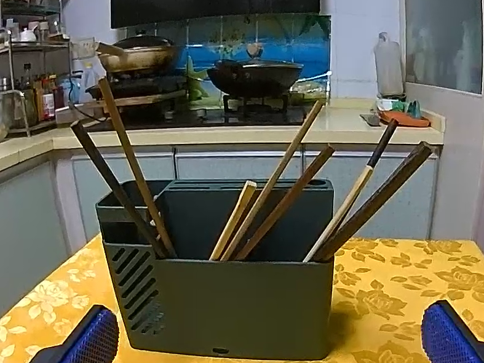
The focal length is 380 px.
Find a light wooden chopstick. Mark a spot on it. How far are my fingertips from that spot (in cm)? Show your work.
Where the fingertips would meet: pixel (272, 308), depth ≈ 12.9 cm
Light wooden chopstick: pixel (237, 236), depth ≈ 31.9 cm
Forward = object depth - fingertip depth = 31.9 - 12.9 = 19.0 cm
Right of the fingertips ≈ -2.8 cm
Down from the fingertips ≈ -0.9 cm
Straight-line distance = √(forward² + right² + down²) = √(19.0² + (-2.8)² + (-0.9)²) = 19.2 cm
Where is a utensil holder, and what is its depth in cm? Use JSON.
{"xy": [264, 306], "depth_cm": 32.9}
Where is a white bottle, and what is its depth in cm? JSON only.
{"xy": [387, 50], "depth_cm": 129.1}
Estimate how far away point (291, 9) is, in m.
1.266
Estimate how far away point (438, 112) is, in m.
0.981
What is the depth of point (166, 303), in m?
0.336
